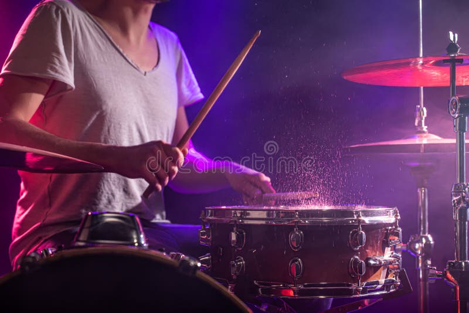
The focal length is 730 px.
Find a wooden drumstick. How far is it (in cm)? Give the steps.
Pixel: (212, 99)
Edge pixels: (145, 197), (259, 30)
Apparent size = √((259 − 145)² + (197 − 30)²) = 202 px
Physical size ≈ 41.8 cm
Depth = focal length × physical size / apparent size = 730 × 41.8 / 202 = 151.1 cm
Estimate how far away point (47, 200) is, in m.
1.513
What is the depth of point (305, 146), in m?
1.913
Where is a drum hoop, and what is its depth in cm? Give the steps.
Pixel: (302, 214)
Edge pixels: (203, 214), (397, 215)
Apparent size = √((397 − 203)² + (215 − 214)²) = 194 px
Physical size ≈ 35.3 cm
Depth = focal length × physical size / apparent size = 730 × 35.3 / 194 = 132.8 cm
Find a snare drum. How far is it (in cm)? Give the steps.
Pixel: (302, 249)
Edge pixels: (200, 242), (399, 255)
Apparent size = √((399 − 200)² + (255 − 242)²) = 199 px
Physical size ≈ 36.2 cm
Depth = focal length × physical size / apparent size = 730 × 36.2 / 199 = 132.8 cm
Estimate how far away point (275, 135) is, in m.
1.932
